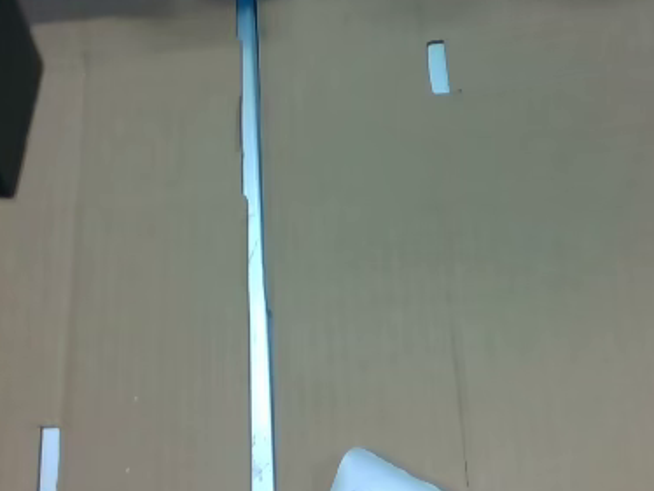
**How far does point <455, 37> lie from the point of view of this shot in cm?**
About 47.9 cm.

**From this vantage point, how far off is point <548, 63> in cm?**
Looks like 46.7 cm.

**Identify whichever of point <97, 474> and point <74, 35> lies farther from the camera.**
Point <74, 35> lies farther out.

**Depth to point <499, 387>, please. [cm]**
About 41.8 cm.

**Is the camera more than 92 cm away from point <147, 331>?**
Nope.

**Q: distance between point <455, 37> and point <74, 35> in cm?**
Somewhere around 17.9 cm.

